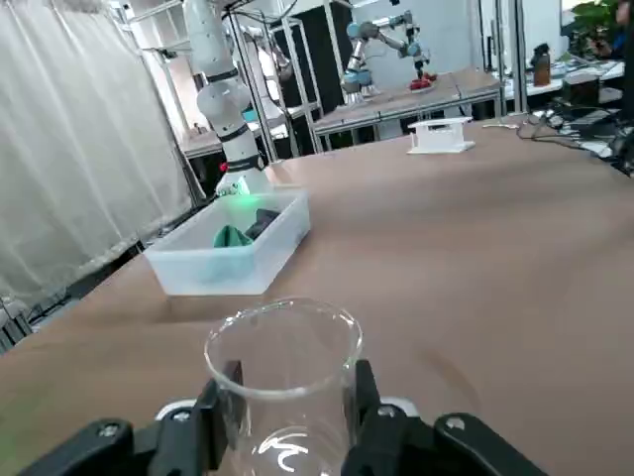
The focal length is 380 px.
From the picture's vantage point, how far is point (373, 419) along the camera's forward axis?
4.04 inches

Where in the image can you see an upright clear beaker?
(287, 407)

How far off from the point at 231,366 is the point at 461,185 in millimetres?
937

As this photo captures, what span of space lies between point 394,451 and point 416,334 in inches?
17.07

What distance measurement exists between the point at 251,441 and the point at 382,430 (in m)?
0.05

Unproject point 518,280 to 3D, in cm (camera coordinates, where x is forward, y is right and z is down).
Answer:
(55.1, 28.9, 5.9)

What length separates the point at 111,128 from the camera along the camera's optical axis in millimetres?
1756

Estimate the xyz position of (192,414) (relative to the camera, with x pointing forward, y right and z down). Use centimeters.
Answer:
(10.8, -3.6, 4.9)

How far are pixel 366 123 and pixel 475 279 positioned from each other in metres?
2.04

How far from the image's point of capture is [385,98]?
3012mm

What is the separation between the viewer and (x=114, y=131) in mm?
1772

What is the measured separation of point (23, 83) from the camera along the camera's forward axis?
4.658ft

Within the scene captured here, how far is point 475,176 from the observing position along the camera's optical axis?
101.9 centimetres

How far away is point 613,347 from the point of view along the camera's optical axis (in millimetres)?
401

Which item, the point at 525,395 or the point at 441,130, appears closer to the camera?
the point at 525,395

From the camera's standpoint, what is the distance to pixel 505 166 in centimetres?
103.6

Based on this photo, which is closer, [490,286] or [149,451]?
[149,451]

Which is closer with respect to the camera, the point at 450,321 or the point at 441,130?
the point at 450,321
